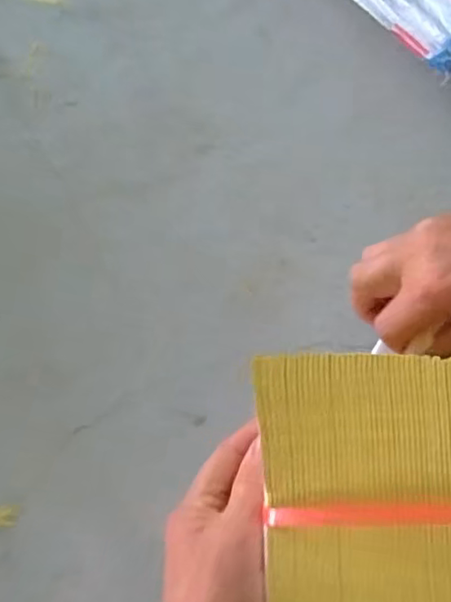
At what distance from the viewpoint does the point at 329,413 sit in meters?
0.273

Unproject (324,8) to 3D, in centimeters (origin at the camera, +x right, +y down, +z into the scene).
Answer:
(21.4, -63.1, 121.8)

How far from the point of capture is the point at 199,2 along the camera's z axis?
1.281m

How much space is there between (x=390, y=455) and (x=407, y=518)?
0.090 feet

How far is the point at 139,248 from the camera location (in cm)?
115.7

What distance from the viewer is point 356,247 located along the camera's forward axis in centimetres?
110.5

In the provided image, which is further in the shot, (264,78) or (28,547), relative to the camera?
(264,78)

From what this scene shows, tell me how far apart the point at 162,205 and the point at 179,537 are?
956 mm

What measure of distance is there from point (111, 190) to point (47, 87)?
0.946ft

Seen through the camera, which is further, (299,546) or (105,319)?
(105,319)

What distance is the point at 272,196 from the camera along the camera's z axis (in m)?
1.196

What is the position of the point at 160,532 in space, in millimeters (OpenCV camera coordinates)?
(-106, 396, 1056)

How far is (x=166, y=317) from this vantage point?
1.138 meters

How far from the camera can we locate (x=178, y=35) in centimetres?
128.5

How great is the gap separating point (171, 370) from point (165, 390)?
37 millimetres

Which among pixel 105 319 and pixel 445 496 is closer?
pixel 445 496

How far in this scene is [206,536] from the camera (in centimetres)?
28.2

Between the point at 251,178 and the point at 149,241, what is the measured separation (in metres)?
0.249

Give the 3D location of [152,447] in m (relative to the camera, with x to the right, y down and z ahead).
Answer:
(-0.127, 0.263, 1.107)

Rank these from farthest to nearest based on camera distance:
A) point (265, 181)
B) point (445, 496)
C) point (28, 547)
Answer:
1. point (265, 181)
2. point (28, 547)
3. point (445, 496)

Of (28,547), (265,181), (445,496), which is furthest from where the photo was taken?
(265,181)

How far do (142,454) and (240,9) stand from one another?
37.09 inches

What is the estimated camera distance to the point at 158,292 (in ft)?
3.758
